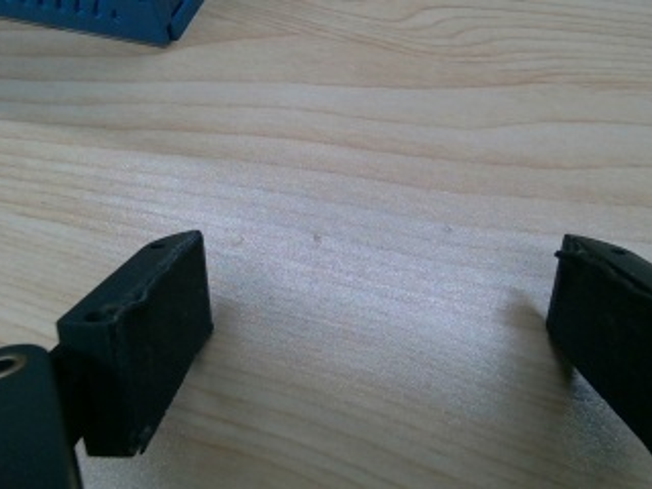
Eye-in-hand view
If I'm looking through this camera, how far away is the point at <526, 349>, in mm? 99 millimetres
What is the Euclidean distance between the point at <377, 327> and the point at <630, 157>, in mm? 89 millimetres
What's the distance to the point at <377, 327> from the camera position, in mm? 102 millimetres
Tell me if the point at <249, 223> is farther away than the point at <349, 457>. Yes
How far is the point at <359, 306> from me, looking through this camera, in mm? 104 millimetres
